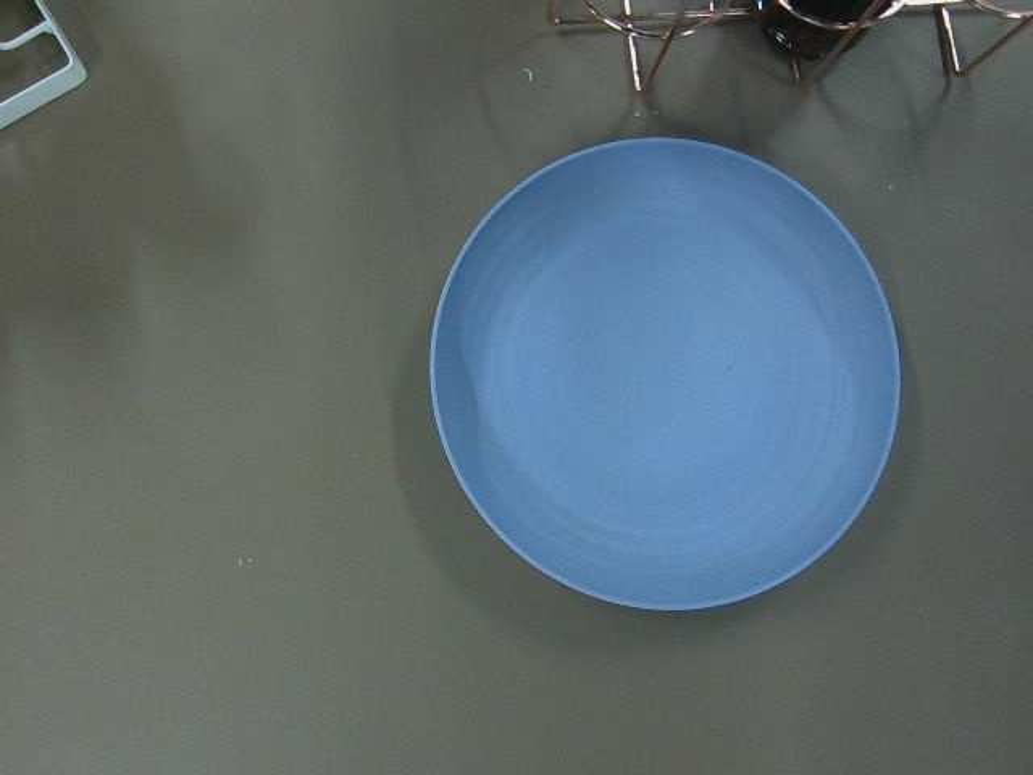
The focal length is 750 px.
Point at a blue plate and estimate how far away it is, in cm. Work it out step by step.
Pixel: (665, 364)
Edges: (665, 139), (665, 607)
Apparent size = 607 - 139 = 468 px
Actual size: about 22.7 cm
Distance = focal length * actual size / apparent size = 750 * 22.7 / 468 = 36.4 cm
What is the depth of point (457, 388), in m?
0.36
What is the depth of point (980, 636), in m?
0.38
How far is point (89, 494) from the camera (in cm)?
35.9
